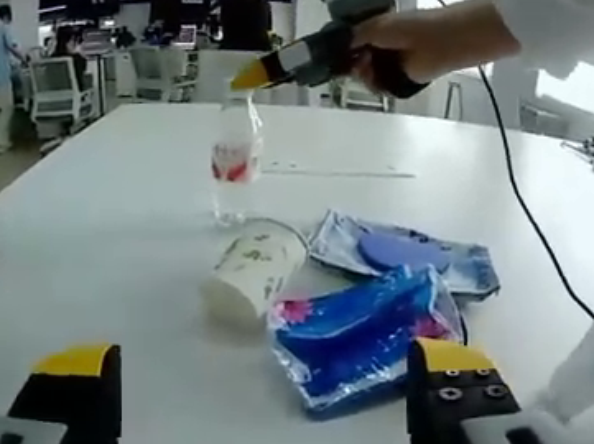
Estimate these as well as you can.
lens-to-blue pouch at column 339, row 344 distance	9.0 in
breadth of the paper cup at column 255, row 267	2.1 in
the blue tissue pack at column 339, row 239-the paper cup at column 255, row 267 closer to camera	The paper cup
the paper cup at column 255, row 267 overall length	3.9 in
